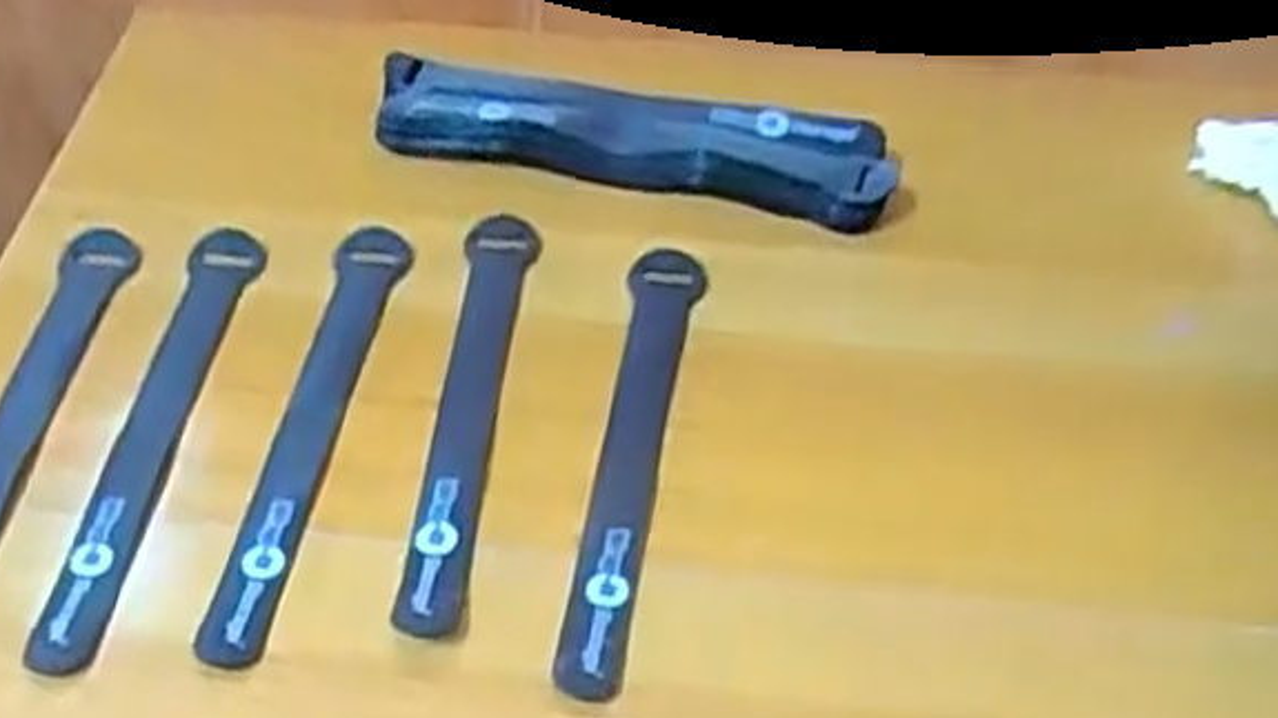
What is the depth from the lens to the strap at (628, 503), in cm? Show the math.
Edge pixels: (674, 251), (577, 698)
Actual size across the view ≈ 15.1 cm
Size in the image = sqrt((674 - 577)^2 + (698 - 251)^2) = 457 px
Focal length ≈ 1480 px
Distance from the camera = focal length * actual size / size in the image = 1480 * 15.1 / 457 = 48.9 cm
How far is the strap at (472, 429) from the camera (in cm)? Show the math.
Edge pixels: (509, 216), (421, 638)
Actual size across the view ≈ 14.6 cm
Size in the image = sqrt((509 - 421)^2 + (638 - 216)^2) = 431 px
Distance from the camera = focal length * actual size / size in the image = 1480 * 14.6 / 431 = 50.1 cm
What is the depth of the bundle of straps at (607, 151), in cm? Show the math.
Edge pixels: (377, 109), (899, 181)
Actual size across the view ≈ 20.6 cm
Size in the image = sqrt((899 - 377)^2 + (181 - 109)^2) = 527 px
Distance from the camera = focal length * actual size / size in the image = 1480 * 20.6 / 527 = 57.9 cm
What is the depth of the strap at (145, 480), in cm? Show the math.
Edge pixels: (240, 230), (47, 676)
Actual size across the view ≈ 16.2 cm
Size in the image = sqrt((240 - 47)^2 + (676 - 230)^2) = 486 px
Distance from the camera = focal length * actual size / size in the image = 1480 * 16.2 / 486 = 49.3 cm
